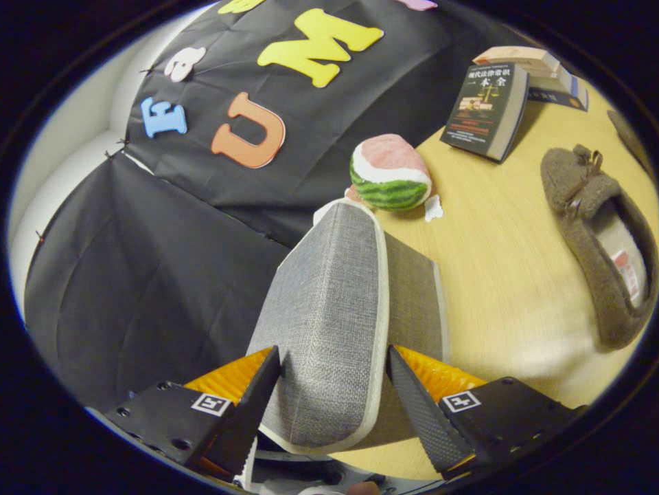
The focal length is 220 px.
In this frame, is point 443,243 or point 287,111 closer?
point 443,243

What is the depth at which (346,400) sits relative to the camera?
0.090 metres

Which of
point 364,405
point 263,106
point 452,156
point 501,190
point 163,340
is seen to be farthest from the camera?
point 163,340

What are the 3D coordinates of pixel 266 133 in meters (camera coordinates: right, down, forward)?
(-0.236, -0.480, 0.689)

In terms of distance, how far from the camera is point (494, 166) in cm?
27.0

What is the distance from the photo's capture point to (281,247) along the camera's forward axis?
3.464 ft

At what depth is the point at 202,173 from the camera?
0.867 metres

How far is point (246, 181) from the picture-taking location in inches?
34.08

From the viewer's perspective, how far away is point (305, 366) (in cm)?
10.7

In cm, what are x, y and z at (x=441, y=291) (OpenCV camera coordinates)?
(14.2, 6.3, 25.1)

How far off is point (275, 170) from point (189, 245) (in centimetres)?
54.7

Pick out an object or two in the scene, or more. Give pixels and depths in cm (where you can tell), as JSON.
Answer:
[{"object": "black cloth wall", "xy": [167, 275], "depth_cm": 78.1}, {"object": "toy watermelon wedge", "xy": [389, 172], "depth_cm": 35.2}, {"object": "wooden table", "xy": [504, 275], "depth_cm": 17.9}, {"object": "dark book", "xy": [487, 110]}, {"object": "brown fuzzy slipper", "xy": [600, 240]}]

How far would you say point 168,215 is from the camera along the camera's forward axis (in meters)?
0.849

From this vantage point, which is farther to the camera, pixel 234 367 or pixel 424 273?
pixel 424 273

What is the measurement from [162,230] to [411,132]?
1.123 meters

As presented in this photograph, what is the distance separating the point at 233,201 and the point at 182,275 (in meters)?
0.452

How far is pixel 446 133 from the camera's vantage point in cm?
36.7

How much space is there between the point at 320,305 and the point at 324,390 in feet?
0.197
